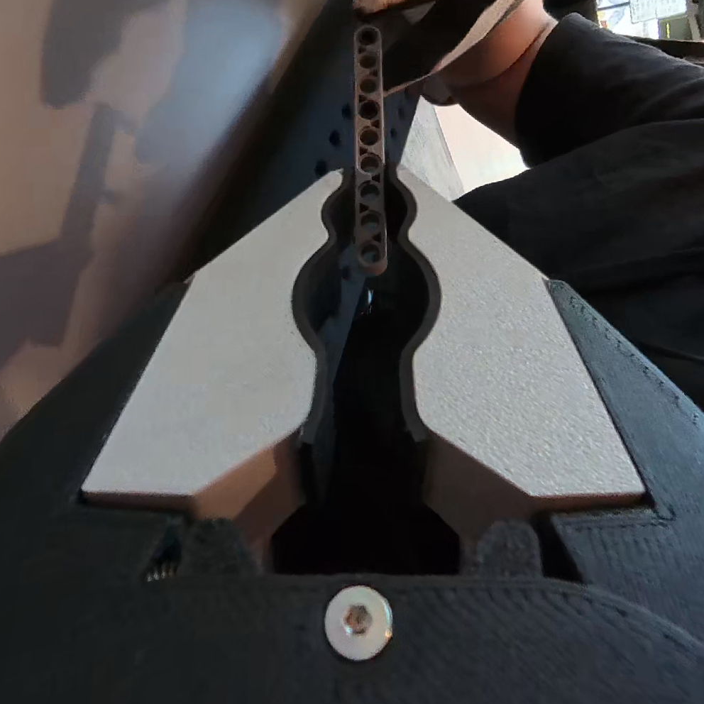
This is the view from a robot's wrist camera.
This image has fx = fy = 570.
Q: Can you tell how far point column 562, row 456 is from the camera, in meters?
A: Around 0.071 m
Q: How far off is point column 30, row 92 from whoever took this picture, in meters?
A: Around 0.147 m
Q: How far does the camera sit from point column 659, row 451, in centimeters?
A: Around 7.1 cm
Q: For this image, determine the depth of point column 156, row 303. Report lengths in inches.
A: Around 3.7 in
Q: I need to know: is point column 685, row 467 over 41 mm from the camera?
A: Yes
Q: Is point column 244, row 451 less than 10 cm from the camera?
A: Yes
